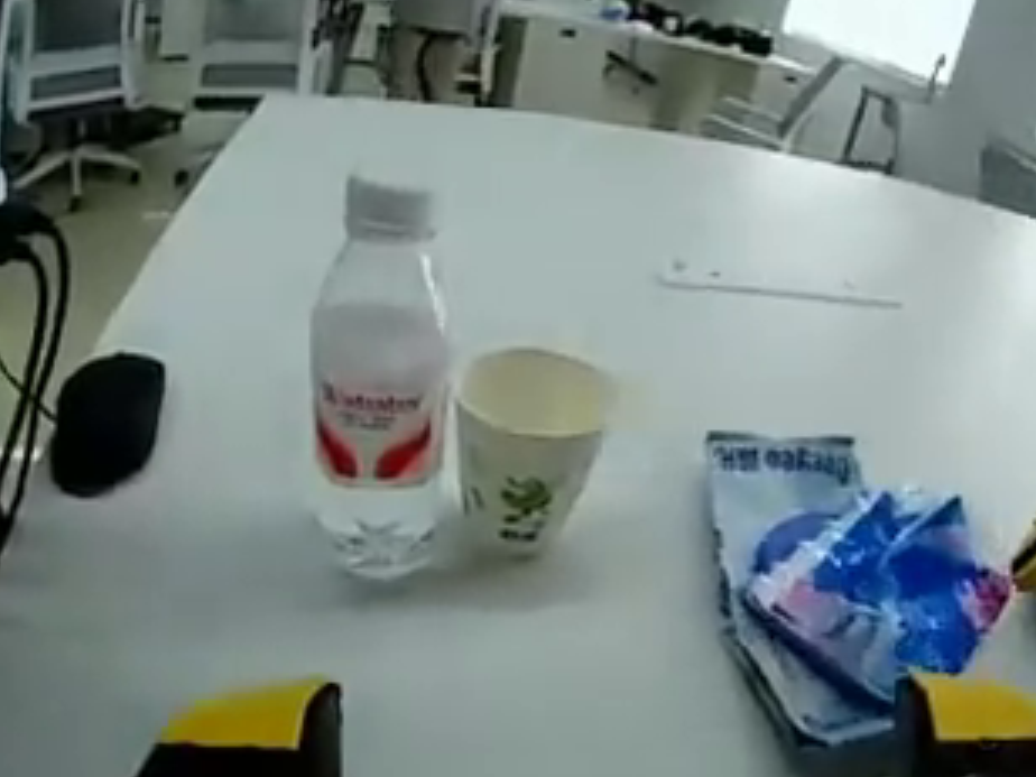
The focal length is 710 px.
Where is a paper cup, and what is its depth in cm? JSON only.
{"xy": [536, 408], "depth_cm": 32.3}
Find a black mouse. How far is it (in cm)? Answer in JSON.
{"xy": [109, 408], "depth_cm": 30.1}
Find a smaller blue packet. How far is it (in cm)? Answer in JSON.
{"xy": [886, 593], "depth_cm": 31.9}
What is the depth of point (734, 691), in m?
0.288
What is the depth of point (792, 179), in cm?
107.4
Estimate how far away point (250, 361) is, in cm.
40.6
